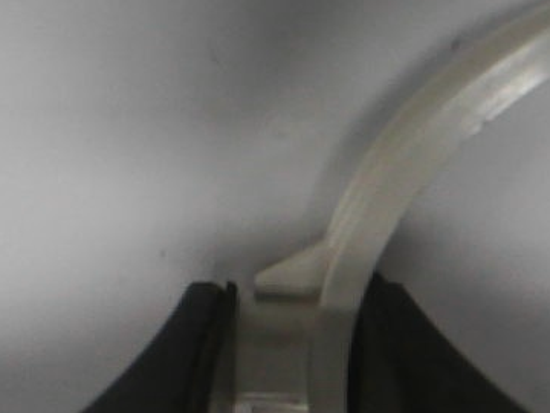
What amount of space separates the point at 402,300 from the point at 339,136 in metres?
0.034

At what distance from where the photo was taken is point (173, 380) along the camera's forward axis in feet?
0.297

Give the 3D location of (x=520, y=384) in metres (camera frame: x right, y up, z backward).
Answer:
(0.048, -0.035, -0.150)

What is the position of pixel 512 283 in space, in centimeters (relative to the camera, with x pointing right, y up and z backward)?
(4.6, -1.5, -14.5)

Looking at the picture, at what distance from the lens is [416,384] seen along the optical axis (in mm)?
88

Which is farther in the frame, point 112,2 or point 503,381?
point 503,381

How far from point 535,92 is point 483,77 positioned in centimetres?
3.2

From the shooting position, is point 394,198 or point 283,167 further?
point 283,167

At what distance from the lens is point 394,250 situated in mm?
142

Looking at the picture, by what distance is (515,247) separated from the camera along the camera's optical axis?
0.144 meters

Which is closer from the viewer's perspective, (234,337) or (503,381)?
(234,337)

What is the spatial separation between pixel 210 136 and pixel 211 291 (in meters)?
0.030

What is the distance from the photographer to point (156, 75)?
0.431 ft

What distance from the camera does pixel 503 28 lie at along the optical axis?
12.2 cm

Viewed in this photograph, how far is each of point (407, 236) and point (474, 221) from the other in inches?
0.52

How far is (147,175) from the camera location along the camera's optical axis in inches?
5.31

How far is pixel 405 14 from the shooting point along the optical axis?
0.132m

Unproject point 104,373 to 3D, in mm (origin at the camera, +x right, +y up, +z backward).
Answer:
(-31, -31, -142)

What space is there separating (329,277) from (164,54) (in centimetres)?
4.9

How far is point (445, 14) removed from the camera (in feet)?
0.435
